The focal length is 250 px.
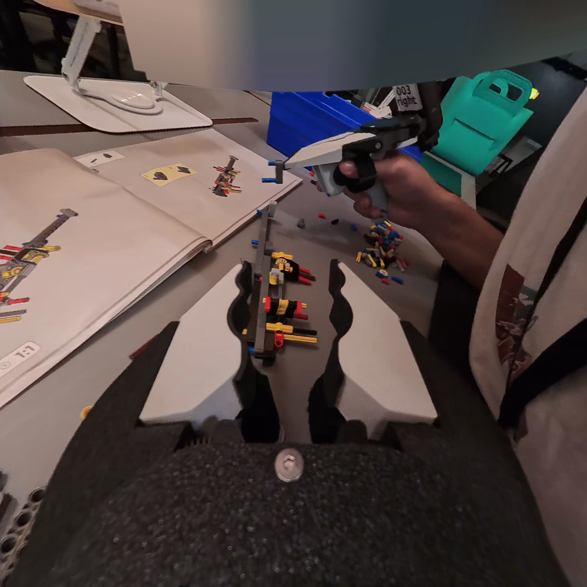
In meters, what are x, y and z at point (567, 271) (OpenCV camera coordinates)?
(0.197, -0.015, 0.176)

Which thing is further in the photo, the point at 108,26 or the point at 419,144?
the point at 108,26

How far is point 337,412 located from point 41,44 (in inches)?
109.72

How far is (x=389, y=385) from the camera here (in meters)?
0.070

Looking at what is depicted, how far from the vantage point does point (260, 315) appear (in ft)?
0.719

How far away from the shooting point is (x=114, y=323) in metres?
0.182

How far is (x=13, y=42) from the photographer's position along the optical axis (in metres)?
1.193

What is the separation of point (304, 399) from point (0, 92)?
0.527 meters

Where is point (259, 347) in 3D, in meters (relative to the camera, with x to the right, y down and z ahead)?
(-0.028, 0.044, 0.200)

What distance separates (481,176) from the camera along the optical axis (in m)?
3.976

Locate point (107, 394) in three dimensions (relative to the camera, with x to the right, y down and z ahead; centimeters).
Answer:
(-5.1, 2.8, 6.8)

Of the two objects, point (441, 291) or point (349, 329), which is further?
point (441, 291)

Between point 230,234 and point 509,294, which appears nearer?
point 509,294

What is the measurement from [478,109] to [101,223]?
1.369 metres

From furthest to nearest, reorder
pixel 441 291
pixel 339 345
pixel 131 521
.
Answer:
pixel 441 291
pixel 339 345
pixel 131 521

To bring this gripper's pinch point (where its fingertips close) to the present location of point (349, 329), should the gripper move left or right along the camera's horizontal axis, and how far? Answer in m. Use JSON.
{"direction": "right", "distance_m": 0.020}

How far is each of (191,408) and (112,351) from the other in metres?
0.146

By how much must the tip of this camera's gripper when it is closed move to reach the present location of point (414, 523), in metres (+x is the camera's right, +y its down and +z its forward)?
(0.021, 0.054, -0.110)

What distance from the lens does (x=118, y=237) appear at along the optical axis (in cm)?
21.8

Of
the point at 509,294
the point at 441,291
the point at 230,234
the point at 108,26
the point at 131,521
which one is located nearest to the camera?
the point at 131,521

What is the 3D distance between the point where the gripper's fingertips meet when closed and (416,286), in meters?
0.271

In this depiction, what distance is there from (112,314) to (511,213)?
1381 mm

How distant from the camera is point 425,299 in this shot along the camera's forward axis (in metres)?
0.342

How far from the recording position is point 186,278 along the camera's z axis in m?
0.230

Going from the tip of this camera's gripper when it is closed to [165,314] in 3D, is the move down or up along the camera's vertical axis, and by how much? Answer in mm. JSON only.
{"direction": "down", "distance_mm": 32}

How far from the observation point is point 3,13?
3.739ft

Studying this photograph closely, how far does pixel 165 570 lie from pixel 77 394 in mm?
158
